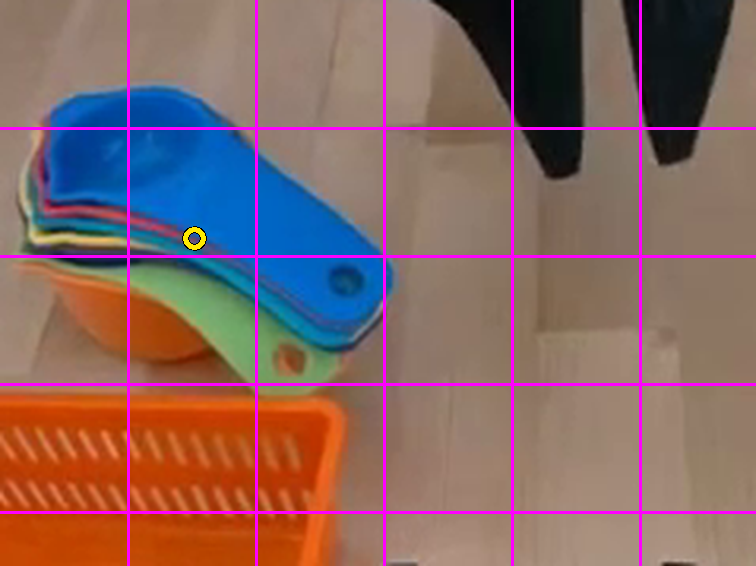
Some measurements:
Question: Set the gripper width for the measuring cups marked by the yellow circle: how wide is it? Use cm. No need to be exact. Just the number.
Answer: 9

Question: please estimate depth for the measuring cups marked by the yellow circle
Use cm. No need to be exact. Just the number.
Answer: 31

